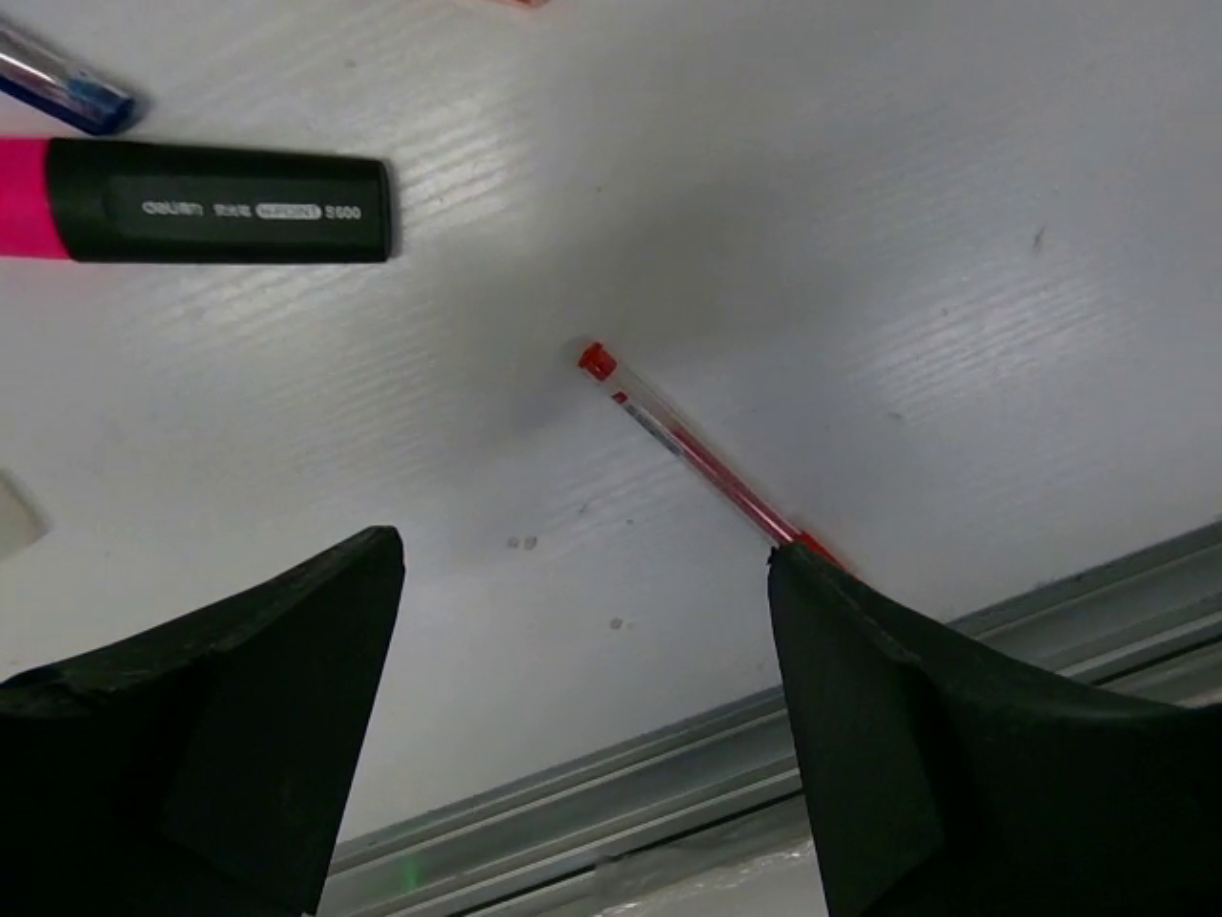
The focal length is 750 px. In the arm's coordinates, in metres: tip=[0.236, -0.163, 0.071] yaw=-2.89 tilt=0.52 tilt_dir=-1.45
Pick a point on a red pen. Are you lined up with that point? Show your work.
Red pen: pixel (634, 396)
Going straight down, the gripper lands at: (574, 443)
Gap right in the image ≈ 0.016 m
Gap up in the image ≈ 0.014 m
Image right, in the arm's axes = (cos(yaw), sin(yaw)) = (cos(-2.89), sin(-2.89)) = (-0.969, -0.249)
Image up, in the arm's axes = (-sin(yaw), cos(yaw)) = (0.249, -0.969)
Move = gap right × image right + gap up × image up = 0.016 × (-0.969, -0.249) + 0.014 × (0.249, -0.969) = (-0.012, -0.018) m
Goal = tip + move = (0.236, -0.163) + (-0.012, -0.018) = (0.224, -0.181) m
Length of the move = √((-0.012)² + (-0.018)²) = 0.022 m
Lined up (within 0.02 m)? 0.022 ≥ 0.02, so no
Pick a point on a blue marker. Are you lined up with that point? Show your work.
Blue marker: pixel (41, 77)
Going straight down, the gripper lands at: (574, 443)
Gap right in the image ≈ -0.117 m
Gap up in the image ≈ 0.091 m
Image right, in the arm's axes = (cos(yaw), sin(yaw)) = (cos(-2.89), sin(-2.89)) = (-0.969, -0.249)
Image up, in the arm's axes = (-sin(yaw), cos(yaw)) = (0.249, -0.969)
Move = gap right × image right + gap up × image up = -0.117 × (-0.969, -0.249) + 0.091 × (0.249, -0.969) = (0.136, -0.059) m
Goal = tip + move = (0.236, -0.163) + (0.136, -0.059) = (0.372, -0.222) m
Length of the move = √(0.136² + (-0.059)²) = 0.148 m
Lined up (within 0.02 m)? 0.148 ≥ 0.02, so no
